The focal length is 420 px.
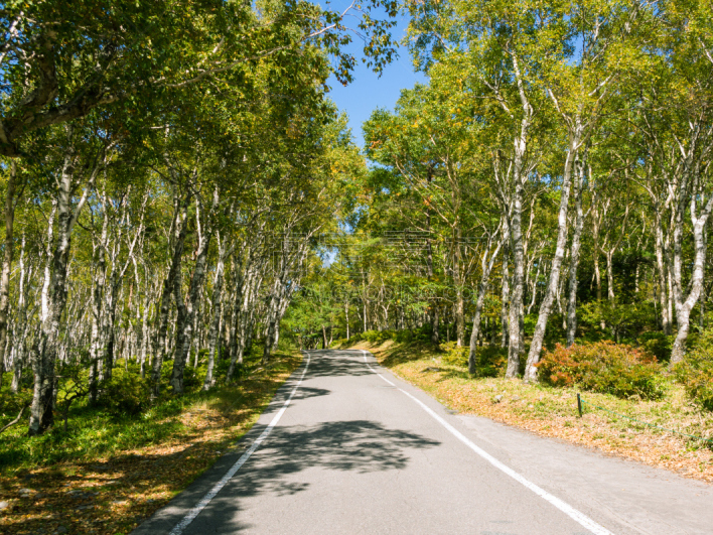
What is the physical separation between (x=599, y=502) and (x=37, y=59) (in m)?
8.14

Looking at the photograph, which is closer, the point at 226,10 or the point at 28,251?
the point at 226,10

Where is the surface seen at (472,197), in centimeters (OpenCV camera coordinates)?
(619, -369, 2212)

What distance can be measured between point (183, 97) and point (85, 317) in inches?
1996

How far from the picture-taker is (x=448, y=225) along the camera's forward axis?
22751mm

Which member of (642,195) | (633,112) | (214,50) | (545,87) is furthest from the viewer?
(642,195)

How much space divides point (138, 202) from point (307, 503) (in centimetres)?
2140

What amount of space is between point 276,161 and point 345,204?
10536mm

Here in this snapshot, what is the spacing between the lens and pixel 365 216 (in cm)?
2680

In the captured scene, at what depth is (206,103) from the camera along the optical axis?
9.64 metres

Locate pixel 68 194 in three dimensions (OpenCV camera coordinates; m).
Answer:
(-6.61, -1.67, 10.04)

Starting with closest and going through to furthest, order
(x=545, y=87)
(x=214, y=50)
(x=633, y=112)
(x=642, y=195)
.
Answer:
(x=214, y=50)
(x=545, y=87)
(x=633, y=112)
(x=642, y=195)

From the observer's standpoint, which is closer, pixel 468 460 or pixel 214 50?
pixel 468 460

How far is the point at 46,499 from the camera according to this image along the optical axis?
5233 mm

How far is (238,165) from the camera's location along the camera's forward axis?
48.0 ft

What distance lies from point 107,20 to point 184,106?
3328 millimetres

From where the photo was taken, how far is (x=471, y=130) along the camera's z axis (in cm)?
1614

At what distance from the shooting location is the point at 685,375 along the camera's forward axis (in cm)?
904

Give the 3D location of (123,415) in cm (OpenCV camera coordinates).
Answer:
(-631, 402, 1175)

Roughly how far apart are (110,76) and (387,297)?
4269 centimetres

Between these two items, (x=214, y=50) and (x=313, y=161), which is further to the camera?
(x=313, y=161)

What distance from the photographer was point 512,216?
55.7 feet

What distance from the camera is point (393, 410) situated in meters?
10.8
